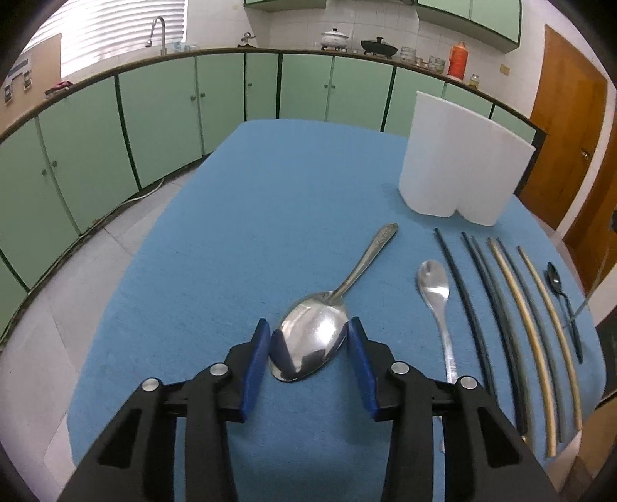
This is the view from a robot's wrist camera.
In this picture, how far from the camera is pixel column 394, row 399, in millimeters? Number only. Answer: 64
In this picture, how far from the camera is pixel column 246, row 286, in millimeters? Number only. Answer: 147
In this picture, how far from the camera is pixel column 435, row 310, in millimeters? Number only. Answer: 144
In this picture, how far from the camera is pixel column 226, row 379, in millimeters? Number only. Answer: 71
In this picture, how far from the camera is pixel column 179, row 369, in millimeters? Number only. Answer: 106
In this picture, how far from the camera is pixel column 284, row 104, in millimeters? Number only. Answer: 1696
